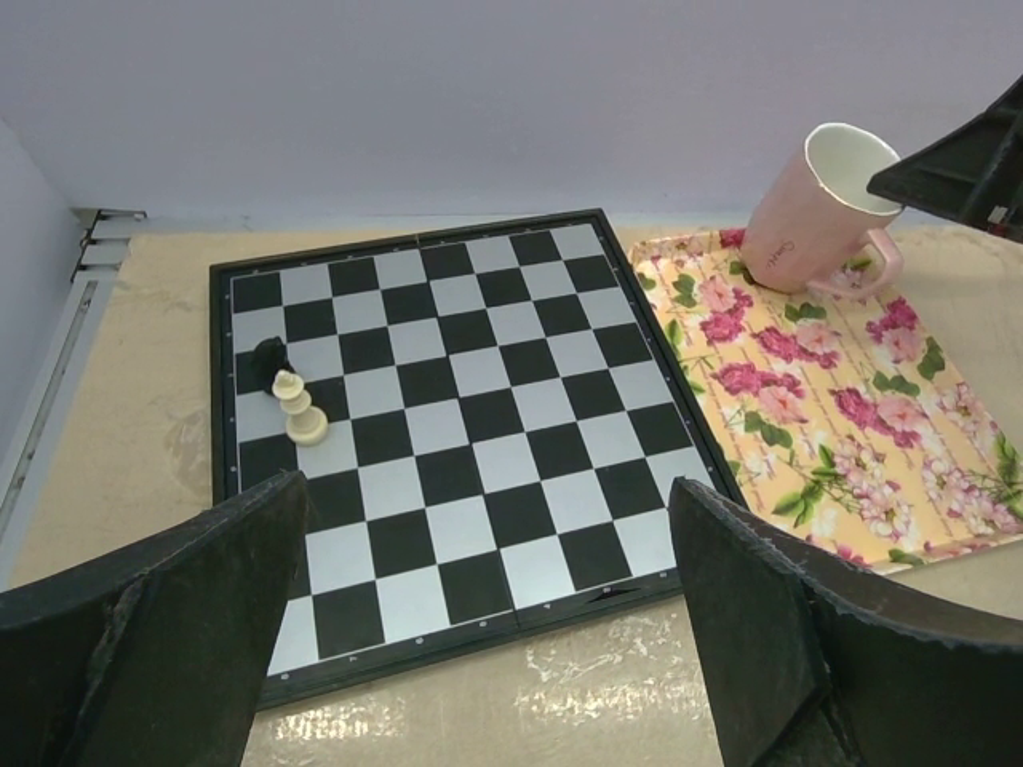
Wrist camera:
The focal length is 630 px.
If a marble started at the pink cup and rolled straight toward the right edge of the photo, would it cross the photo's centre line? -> No.
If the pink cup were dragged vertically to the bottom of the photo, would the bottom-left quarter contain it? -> No.
